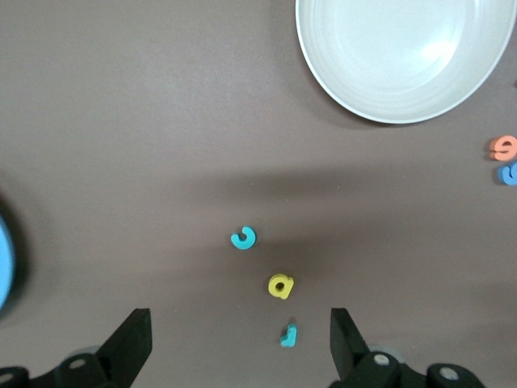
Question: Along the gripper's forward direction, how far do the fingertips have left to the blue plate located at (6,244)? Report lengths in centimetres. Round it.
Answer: The blue plate located at (6,244) lies ahead of the gripper tips, along the gripper axis, by 14 centimetres.

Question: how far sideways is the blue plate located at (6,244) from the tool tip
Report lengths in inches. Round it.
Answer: Laterally, the blue plate located at (6,244) lies away from the gripper tips by 9 inches to the left.

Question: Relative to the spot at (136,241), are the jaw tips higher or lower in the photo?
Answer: In the photo, the jaw tips appear lower than the spot at (136,241).

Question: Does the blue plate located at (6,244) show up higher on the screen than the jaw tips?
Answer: Yes.

